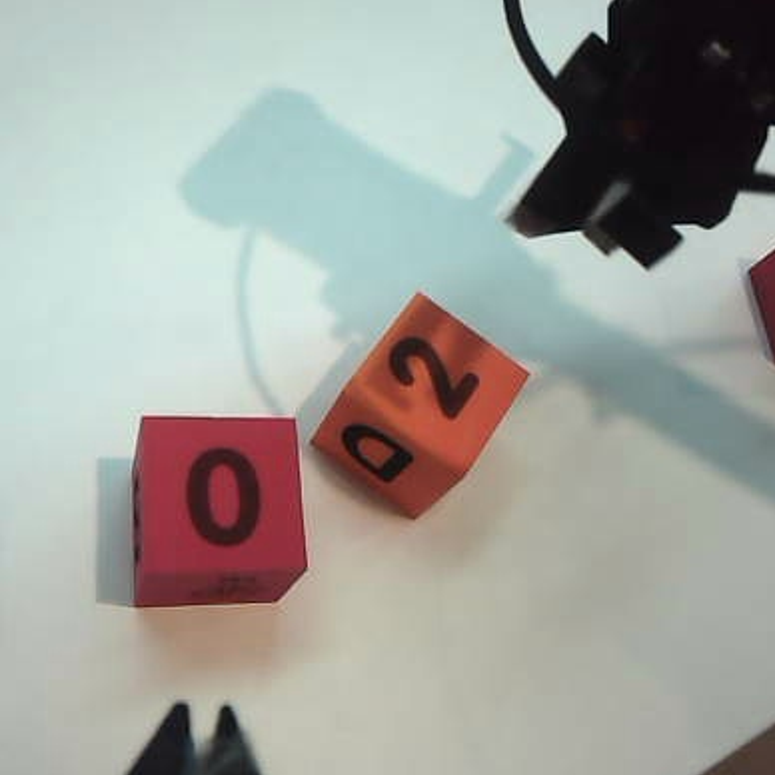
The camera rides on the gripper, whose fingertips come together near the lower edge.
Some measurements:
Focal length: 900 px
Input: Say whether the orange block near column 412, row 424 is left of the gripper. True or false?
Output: False
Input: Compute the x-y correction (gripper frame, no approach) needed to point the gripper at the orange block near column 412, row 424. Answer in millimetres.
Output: 49 right and 81 down
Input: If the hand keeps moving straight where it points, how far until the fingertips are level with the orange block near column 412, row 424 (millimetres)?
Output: 193
